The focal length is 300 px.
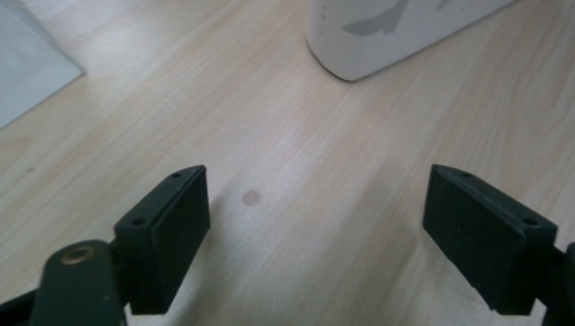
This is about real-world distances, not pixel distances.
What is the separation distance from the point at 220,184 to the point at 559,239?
12.2 cm

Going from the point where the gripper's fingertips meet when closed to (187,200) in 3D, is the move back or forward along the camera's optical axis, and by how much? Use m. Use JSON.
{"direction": "back", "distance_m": 0.040}

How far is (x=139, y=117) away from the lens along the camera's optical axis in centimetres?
12.5

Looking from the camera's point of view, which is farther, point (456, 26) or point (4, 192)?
point (456, 26)

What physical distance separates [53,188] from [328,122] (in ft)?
0.364

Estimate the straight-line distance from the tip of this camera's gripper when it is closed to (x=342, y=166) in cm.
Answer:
1.5

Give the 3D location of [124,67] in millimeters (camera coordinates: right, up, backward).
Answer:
(-76, 45, -136)

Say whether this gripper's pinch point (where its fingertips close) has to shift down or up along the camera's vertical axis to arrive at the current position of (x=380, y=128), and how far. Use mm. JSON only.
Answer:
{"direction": "up", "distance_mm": 23}

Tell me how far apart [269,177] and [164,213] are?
5.6 centimetres

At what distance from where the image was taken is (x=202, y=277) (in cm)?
9.9

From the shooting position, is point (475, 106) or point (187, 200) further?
point (475, 106)

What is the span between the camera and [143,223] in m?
0.060

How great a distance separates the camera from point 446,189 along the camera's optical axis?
0.079 meters

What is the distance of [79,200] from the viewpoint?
0.109 metres

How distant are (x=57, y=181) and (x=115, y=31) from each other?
0.261ft

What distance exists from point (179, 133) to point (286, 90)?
51 mm

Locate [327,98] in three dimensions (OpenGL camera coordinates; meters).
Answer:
(0.018, 0.029, -0.133)

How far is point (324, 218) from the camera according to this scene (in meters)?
0.110

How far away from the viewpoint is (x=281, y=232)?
0.351ft

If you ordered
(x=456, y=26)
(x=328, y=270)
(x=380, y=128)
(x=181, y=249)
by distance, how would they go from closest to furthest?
(x=181, y=249) → (x=328, y=270) → (x=380, y=128) → (x=456, y=26)

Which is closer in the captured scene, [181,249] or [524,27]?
[181,249]

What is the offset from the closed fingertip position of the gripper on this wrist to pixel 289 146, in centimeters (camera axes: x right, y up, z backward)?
(-0.9, 1.5, -0.9)

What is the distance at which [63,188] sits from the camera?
0.362 ft

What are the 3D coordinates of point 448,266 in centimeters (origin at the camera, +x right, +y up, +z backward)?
(5.7, -3.7, -10.4)

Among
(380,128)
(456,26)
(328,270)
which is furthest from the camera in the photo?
(456,26)

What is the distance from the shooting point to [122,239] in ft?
0.189
